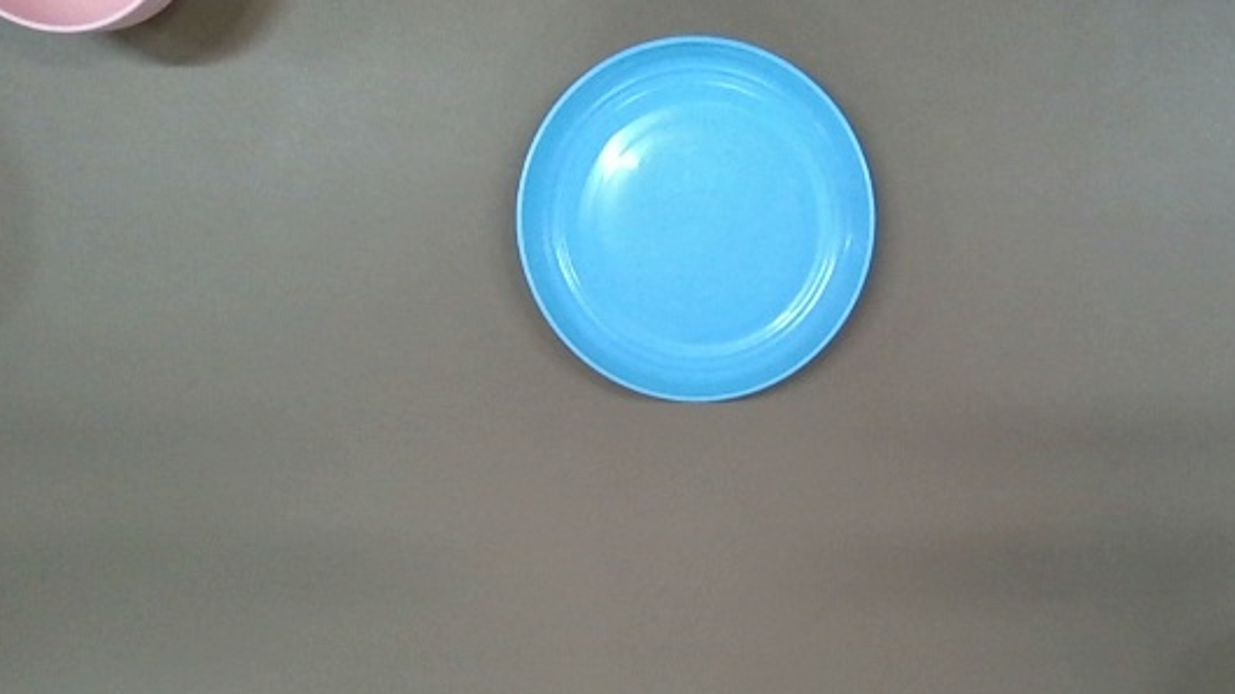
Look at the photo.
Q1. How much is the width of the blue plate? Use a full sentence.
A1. The real-world width of the blue plate is close to 19.8 cm.

